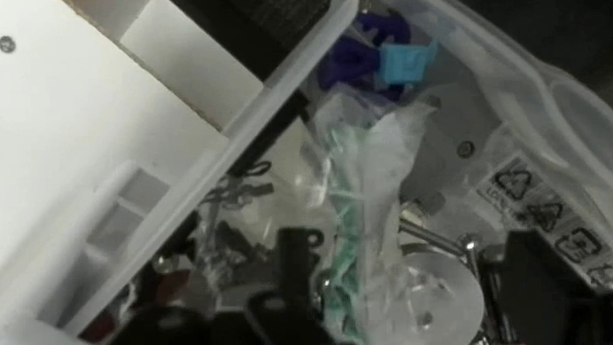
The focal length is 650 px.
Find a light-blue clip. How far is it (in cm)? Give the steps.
Position in the image: (406, 62)
Opposite edges: (380, 65), (427, 65)
Span in the image = 427 - 380 = 47 px
Real span ~ 1.4 cm
Distance from the camera = focal length * real span / span in the image = 650 * 1.4 / 47 = 19.4 cm
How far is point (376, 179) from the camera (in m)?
0.21
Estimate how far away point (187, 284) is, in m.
0.20
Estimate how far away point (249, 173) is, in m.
0.21
